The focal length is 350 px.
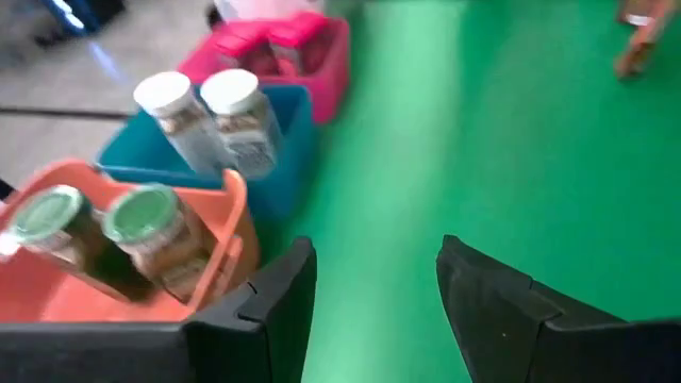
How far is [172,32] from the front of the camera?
109.58 inches

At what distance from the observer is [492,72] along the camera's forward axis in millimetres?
434

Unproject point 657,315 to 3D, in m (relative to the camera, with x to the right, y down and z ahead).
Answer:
(0.220, 0.085, 0.240)

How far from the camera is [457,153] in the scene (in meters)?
0.361

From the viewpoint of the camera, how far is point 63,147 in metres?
2.008

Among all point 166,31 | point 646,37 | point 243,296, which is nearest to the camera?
point 243,296

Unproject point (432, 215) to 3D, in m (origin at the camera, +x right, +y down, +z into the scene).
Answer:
(0.082, 0.019, 0.319)

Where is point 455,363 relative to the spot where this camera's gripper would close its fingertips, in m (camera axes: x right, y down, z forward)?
(0.069, 0.100, 0.131)

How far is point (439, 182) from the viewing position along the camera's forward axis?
340 millimetres

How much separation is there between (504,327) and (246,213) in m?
0.216

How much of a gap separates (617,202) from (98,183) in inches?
18.42

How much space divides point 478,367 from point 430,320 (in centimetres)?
19.3

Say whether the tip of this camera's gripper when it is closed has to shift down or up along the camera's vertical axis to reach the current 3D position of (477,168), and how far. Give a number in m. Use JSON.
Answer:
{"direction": "up", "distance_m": 0.045}

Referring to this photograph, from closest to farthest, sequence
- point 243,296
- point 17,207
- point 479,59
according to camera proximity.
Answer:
point 243,296, point 17,207, point 479,59

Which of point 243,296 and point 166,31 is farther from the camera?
point 166,31

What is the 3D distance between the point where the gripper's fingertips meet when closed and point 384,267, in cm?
19.1

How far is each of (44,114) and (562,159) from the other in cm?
298.5

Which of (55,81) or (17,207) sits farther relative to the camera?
(55,81)

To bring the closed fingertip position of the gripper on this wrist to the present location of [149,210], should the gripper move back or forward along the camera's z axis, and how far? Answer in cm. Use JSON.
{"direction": "forward", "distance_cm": 10.8}

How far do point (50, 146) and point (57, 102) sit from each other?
19.91 inches

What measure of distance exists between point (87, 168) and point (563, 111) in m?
0.483

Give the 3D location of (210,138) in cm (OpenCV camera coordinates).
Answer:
(-13.0, -5.4, 33.4)

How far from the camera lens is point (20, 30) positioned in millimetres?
2798

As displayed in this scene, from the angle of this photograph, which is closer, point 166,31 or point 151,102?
point 151,102

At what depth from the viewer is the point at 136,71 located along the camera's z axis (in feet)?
8.057

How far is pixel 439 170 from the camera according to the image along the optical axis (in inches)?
13.77

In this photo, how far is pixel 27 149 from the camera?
2049 millimetres
